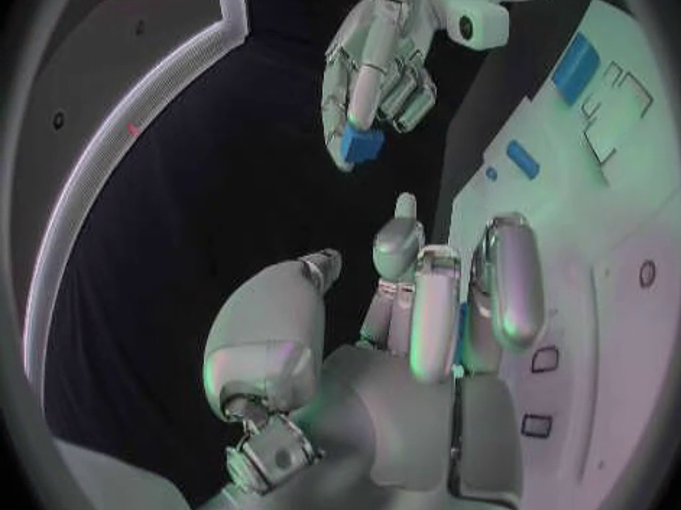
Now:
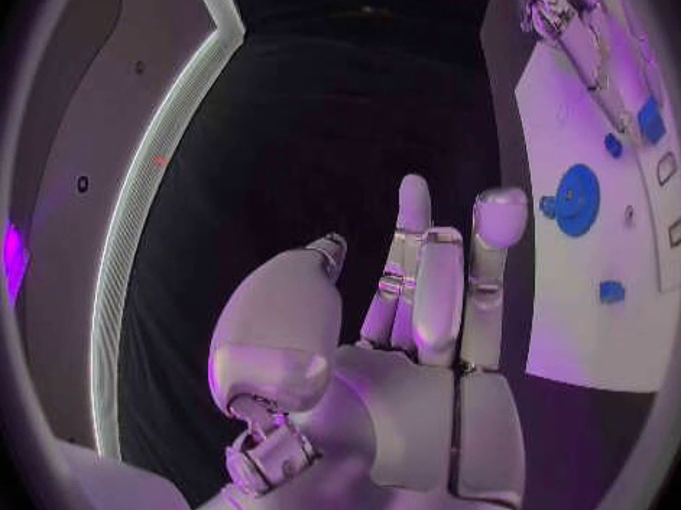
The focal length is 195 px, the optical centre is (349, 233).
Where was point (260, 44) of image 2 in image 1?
[260, 52]
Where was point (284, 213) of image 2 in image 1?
[234, 233]
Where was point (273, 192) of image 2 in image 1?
[230, 209]
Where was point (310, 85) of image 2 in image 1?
[288, 116]
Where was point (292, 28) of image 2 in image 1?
[290, 49]
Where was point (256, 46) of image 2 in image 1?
[255, 53]
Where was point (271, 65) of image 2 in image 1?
[260, 79]
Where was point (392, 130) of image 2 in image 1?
[351, 187]
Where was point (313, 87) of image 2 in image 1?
[290, 118]
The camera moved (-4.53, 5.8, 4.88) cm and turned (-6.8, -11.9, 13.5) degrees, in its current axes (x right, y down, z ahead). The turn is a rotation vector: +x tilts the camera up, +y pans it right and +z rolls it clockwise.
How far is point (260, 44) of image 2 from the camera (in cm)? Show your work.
Match in image 1: (260, 52)
Lens distortion: too large to triangulate
Depth ≈ 101.6 cm
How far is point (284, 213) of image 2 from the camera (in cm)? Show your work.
Match in image 1: (234, 233)
Lens distortion: too large to triangulate
Depth ≈ 66.8 cm
